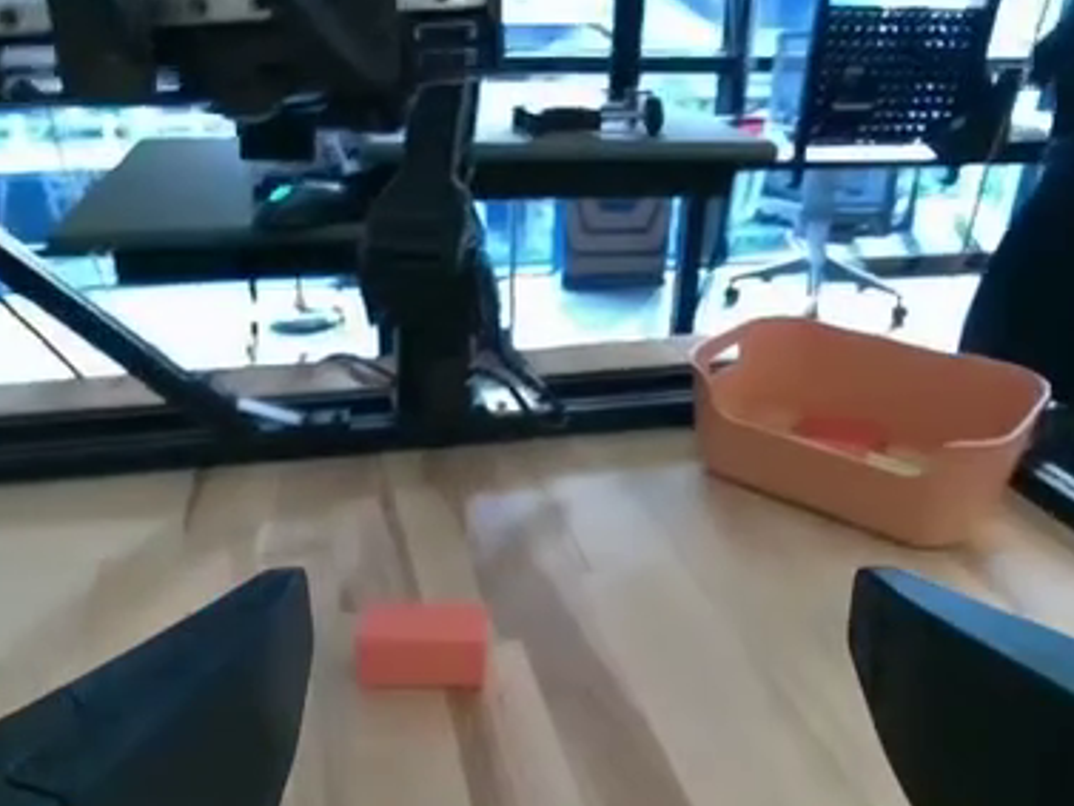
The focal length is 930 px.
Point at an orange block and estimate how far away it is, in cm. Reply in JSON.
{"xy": [420, 642], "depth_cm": 42.5}
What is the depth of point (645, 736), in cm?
41.0
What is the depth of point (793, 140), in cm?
225.1
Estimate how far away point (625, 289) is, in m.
3.678
